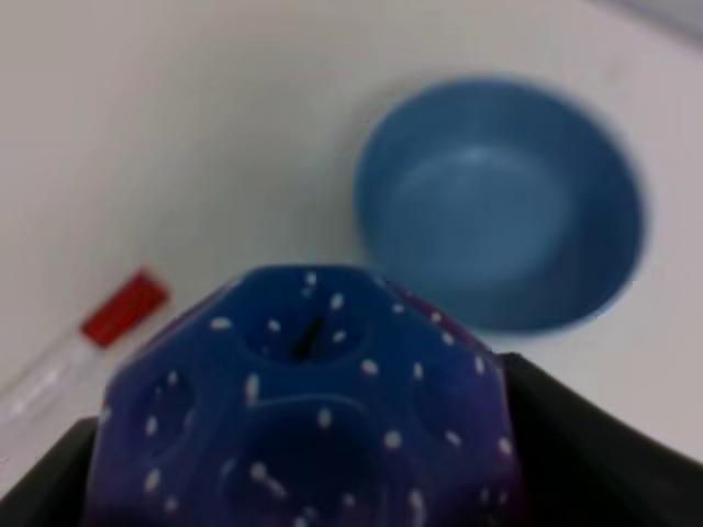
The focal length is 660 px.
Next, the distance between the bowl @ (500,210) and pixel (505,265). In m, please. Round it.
Around 0.03 m

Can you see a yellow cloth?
No

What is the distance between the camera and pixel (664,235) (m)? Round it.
Around 0.33 m

